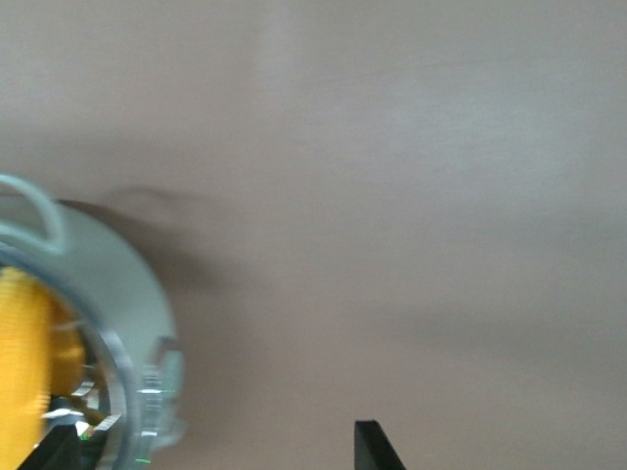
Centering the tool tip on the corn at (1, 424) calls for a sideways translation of 16 cm to the left.
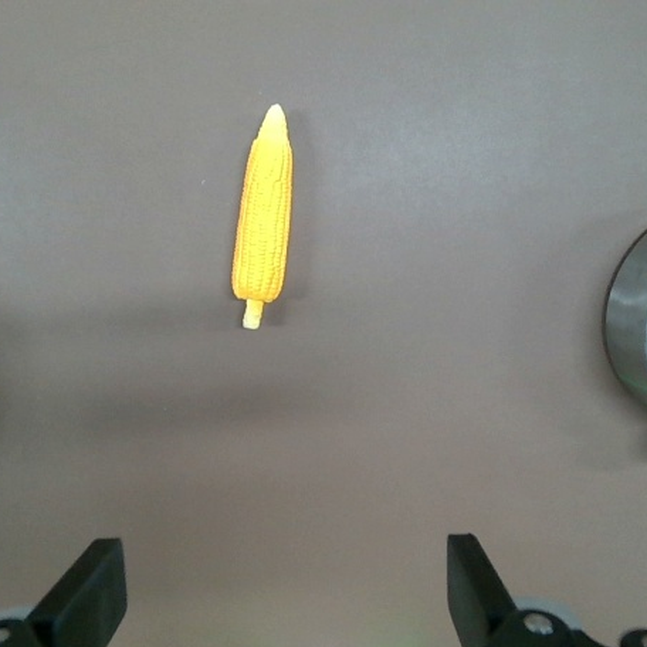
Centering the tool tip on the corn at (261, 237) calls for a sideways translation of 4 cm to the left.
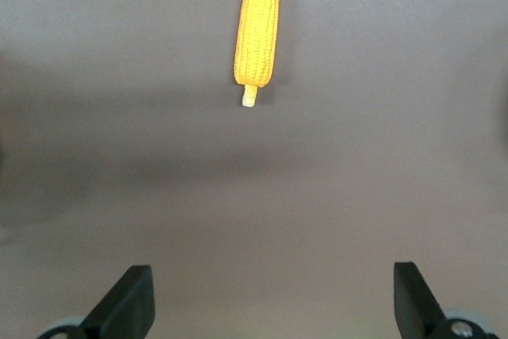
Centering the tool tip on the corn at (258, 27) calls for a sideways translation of 4 cm to the left.
